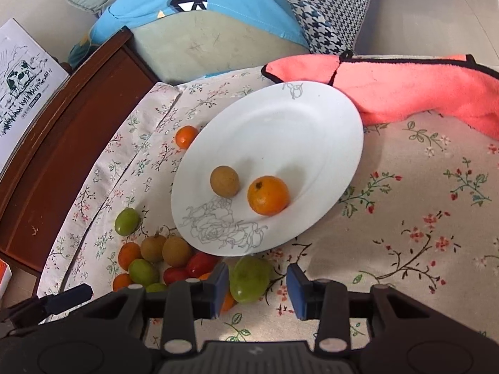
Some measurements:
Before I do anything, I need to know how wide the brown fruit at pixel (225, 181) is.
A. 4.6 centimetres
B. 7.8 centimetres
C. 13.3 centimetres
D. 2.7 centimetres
D
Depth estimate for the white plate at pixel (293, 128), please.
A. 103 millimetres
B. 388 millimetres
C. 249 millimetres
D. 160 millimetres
C
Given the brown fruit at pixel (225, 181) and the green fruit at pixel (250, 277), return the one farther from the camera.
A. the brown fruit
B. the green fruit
A
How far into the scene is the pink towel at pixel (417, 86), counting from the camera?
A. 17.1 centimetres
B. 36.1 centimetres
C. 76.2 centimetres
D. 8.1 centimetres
A
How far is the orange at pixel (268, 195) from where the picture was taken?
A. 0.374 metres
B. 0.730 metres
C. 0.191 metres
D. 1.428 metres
C
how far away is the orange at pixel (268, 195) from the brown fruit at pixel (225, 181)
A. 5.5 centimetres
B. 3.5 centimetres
A
